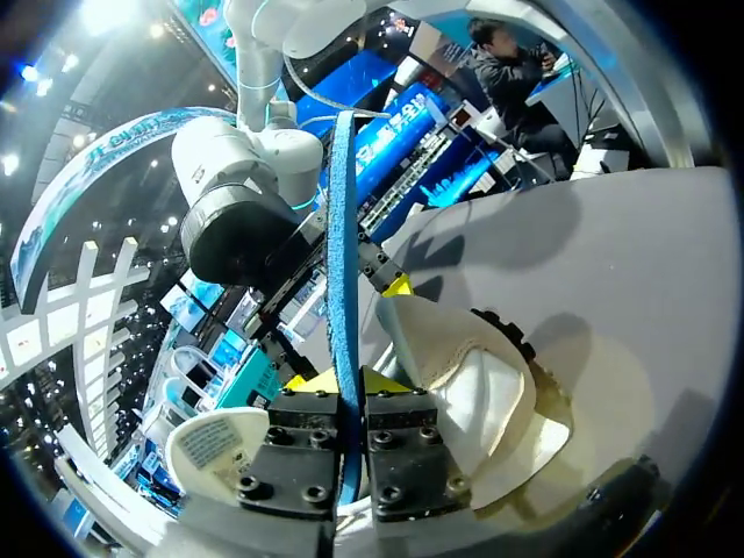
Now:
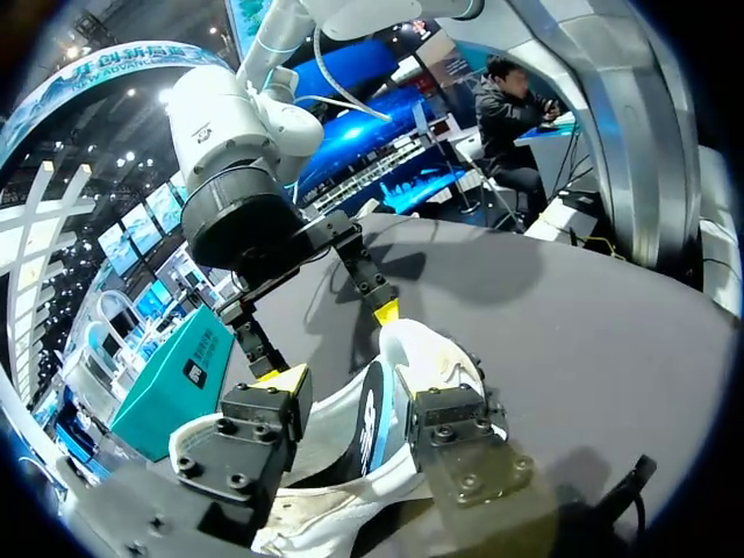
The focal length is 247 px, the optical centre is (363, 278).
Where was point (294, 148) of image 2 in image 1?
[291, 165]
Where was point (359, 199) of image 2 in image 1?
[404, 207]
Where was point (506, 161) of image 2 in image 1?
[527, 125]
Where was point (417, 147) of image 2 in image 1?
[444, 141]
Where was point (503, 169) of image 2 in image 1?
[528, 134]
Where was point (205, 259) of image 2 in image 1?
[205, 275]
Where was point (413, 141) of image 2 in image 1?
[439, 137]
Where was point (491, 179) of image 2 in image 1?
[521, 150]
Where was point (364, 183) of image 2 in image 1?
[404, 190]
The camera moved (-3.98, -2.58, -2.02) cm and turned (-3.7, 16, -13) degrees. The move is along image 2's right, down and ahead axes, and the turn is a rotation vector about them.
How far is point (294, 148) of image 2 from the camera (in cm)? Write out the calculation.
Same point in image 1: (291, 165)
Lens distortion: too large to triangulate
Estimated depth ≈ 26.7 cm
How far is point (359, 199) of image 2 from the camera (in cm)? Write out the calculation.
Same point in image 1: (404, 207)
Lens distortion: small
With the camera's turn undone = (404, 207) rotated by (3.7, -16, 13) degrees = (352, 194)
Shift in x = 352 − 359 = -7 px, too small to triangulate
Estimated depth ≈ 231.7 cm
